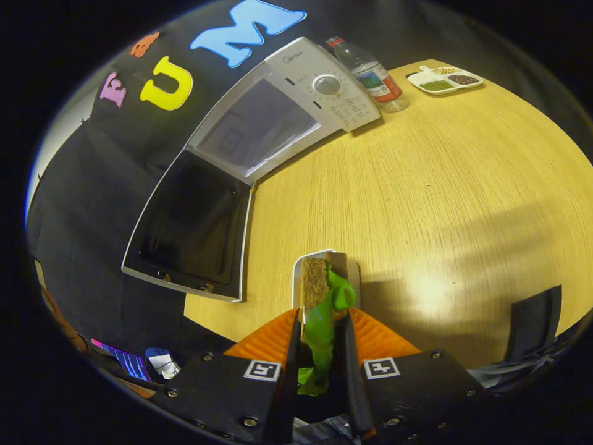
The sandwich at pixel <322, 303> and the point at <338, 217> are 0.198 metres apart.
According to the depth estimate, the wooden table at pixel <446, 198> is 0.179 metres from the camera.
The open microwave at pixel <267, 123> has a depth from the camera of 0.375 metres.
